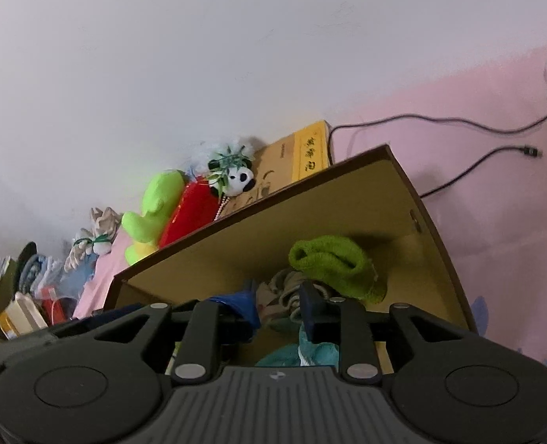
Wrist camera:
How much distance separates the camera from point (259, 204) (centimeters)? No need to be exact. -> Close to 26 centimeters.
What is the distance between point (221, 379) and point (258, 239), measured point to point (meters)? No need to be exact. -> Just about 0.23 meters.
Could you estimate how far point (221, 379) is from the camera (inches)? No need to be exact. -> It's about 2 inches away.
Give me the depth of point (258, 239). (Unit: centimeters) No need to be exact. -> Estimated at 29 centimeters.
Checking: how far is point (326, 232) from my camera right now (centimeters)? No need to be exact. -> Estimated at 28 centimeters.
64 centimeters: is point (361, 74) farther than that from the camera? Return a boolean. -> False
